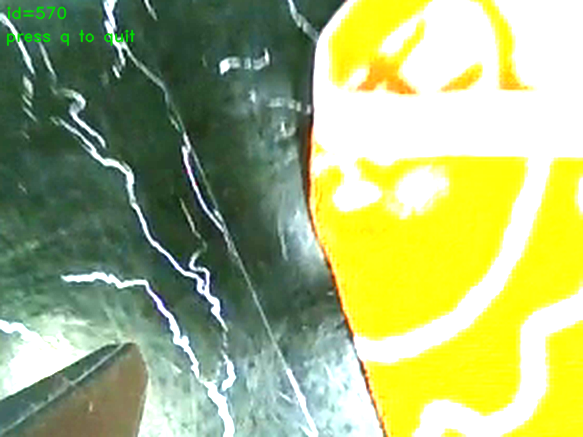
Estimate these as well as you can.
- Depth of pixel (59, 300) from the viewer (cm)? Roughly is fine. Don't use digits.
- Twenty-two centimetres.
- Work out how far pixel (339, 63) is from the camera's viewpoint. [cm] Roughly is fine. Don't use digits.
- Twenty-one centimetres.
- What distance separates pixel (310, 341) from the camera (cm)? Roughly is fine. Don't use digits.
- Twenty-three centimetres.
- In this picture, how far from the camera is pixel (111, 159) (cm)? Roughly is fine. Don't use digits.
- Twenty-two centimetres.
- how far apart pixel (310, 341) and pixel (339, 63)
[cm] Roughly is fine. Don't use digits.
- Eight centimetres.
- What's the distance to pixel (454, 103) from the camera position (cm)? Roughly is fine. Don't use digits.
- Twenty centimetres.
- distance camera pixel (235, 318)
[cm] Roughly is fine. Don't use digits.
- Twenty-three centimetres.
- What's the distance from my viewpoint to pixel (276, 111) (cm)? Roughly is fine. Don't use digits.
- Twenty-two centimetres.
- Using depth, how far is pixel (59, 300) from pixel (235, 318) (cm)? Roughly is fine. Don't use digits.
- Five centimetres.
